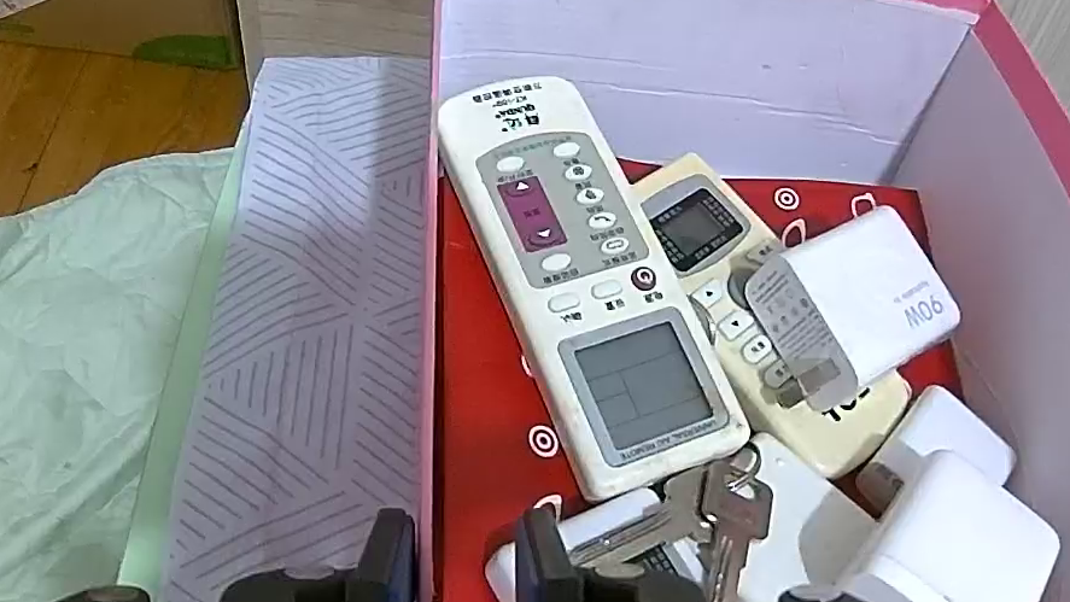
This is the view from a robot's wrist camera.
What depth would a depth sensor at the camera report for the cream remote at [633, 386] in cm?
About 24.5 cm.
how wide the cream remote at [633, 386] is in cm?
About 4.9 cm.
